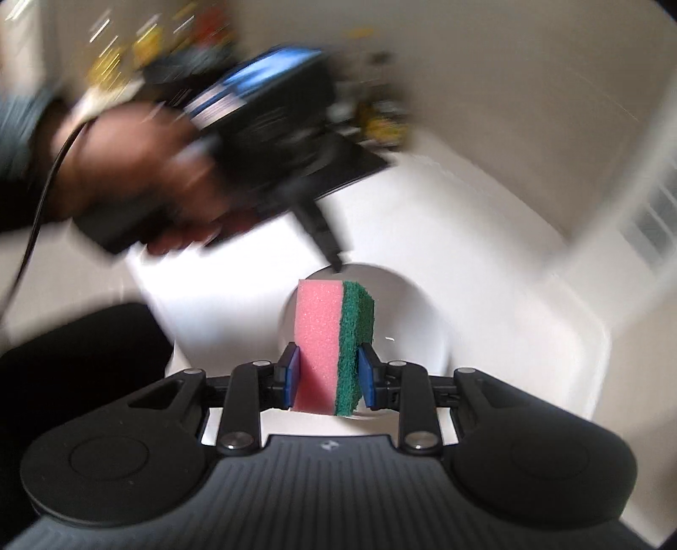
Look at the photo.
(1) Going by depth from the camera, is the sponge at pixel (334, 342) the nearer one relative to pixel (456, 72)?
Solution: yes
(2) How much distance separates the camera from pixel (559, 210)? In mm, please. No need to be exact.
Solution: roughly 478 mm
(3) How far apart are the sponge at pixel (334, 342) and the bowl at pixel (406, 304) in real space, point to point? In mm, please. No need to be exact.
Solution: roughly 215 mm
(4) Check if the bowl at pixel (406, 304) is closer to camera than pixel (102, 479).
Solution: no
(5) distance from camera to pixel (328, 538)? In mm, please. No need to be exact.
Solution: roughly 33 mm
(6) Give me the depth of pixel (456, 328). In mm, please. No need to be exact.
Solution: roughly 392 mm
